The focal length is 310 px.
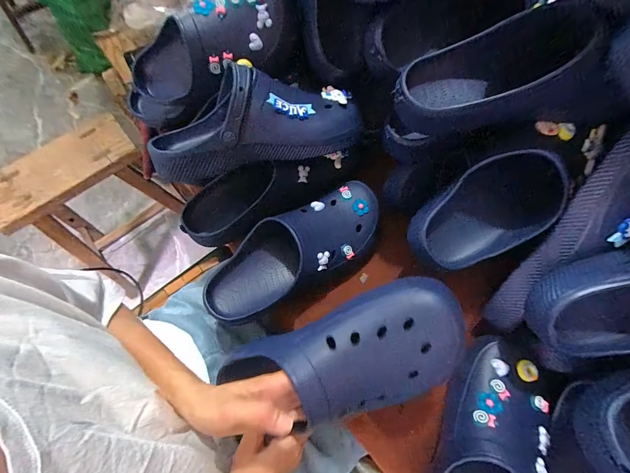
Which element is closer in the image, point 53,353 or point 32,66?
point 53,353

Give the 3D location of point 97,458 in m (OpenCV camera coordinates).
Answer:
(-0.143, 0.146, 0.201)

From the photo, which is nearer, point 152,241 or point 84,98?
point 152,241

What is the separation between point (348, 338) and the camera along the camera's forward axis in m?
0.296

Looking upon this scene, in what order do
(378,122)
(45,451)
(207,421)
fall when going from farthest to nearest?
(378,122)
(207,421)
(45,451)

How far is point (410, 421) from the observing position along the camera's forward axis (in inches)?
16.12

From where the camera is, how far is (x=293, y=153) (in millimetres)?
406

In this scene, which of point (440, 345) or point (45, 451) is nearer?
point (45, 451)

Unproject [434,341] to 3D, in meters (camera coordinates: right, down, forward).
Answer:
(0.111, 0.097, 0.285)

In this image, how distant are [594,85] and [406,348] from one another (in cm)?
34.3

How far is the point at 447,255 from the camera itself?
0.383m

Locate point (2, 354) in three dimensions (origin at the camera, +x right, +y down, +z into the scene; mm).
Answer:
(-211, 79, 206)

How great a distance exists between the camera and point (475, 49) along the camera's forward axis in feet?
1.068

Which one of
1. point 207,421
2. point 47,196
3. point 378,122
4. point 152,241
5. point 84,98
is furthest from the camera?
point 84,98

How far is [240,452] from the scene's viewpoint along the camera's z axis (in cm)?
34.5

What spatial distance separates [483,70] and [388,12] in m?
0.136

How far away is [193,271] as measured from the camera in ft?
2.290

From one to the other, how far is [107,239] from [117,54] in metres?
0.628

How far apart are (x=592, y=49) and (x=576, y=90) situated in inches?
1.63

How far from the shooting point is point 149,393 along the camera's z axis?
28.2 cm

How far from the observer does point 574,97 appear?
13.35 inches

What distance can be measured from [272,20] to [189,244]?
1020 millimetres

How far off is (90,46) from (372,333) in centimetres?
196.0
